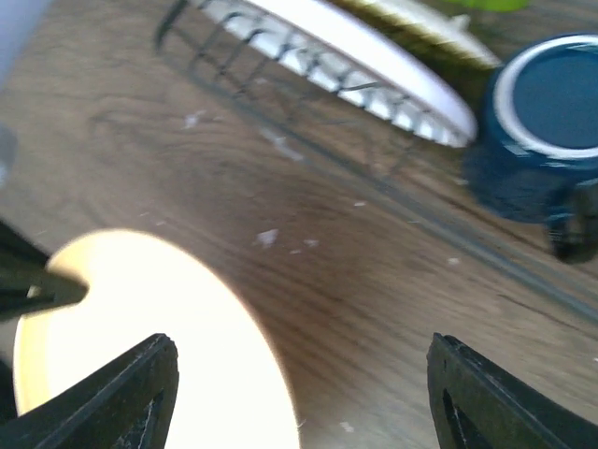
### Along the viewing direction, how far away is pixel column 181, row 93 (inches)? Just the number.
16.2

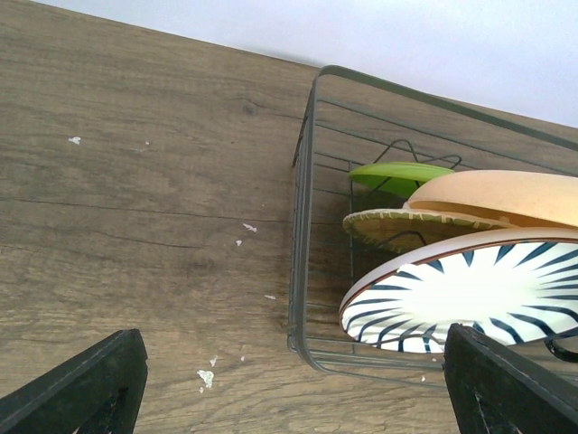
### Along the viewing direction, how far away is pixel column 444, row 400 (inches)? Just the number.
13.7

